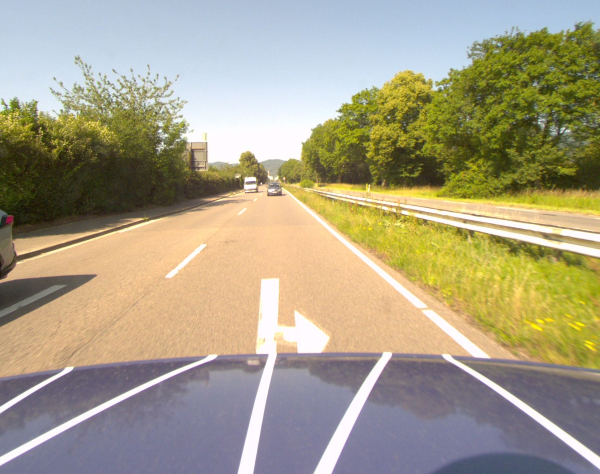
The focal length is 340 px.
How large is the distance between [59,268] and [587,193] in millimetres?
37388

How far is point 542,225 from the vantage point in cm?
1896

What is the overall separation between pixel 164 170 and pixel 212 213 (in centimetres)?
682

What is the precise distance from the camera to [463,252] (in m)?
7.32

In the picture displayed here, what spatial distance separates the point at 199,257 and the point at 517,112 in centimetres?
2392

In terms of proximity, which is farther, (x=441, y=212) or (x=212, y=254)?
(x=441, y=212)

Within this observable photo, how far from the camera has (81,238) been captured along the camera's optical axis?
10.8 meters

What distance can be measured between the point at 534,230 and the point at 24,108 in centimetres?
2237

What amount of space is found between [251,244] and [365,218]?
5584 millimetres

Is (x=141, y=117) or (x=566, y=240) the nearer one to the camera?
(x=566, y=240)

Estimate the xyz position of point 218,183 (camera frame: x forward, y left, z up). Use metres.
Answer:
(46.85, 11.86, 7.60)

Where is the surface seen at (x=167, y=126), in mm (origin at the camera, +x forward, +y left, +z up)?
(21066, 8934, 7337)

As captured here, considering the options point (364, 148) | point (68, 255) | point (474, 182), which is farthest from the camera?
point (364, 148)

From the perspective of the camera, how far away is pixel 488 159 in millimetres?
25905

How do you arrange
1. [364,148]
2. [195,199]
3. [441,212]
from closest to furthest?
[441,212] → [195,199] → [364,148]

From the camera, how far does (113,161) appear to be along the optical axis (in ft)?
49.9

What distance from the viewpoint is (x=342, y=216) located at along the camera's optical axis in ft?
52.0

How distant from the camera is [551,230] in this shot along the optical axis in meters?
16.5

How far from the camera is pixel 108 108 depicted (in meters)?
19.4

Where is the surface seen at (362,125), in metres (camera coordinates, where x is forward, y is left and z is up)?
(49.22, -9.07, 16.66)

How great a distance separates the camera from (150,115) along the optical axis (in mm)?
19435

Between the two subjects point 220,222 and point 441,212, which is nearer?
point 220,222

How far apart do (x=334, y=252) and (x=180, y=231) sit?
234 inches
